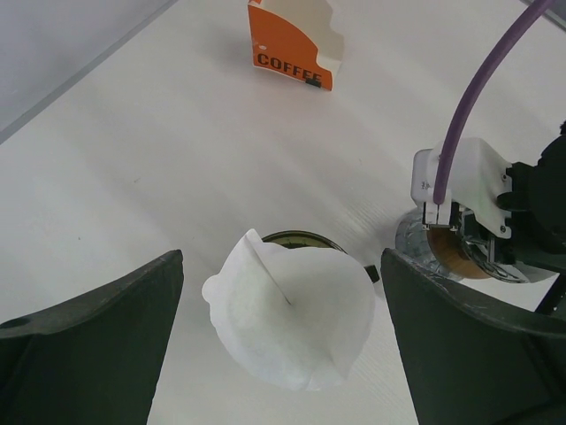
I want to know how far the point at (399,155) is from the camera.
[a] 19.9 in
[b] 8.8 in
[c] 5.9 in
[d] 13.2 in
a
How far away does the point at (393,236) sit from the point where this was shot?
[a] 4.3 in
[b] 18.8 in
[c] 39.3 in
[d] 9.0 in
b
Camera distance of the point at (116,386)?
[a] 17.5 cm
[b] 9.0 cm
b
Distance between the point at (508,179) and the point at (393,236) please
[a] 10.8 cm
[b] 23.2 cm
b
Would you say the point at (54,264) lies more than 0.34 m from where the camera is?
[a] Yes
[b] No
a
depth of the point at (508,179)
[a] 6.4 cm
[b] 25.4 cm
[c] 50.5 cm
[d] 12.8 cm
b
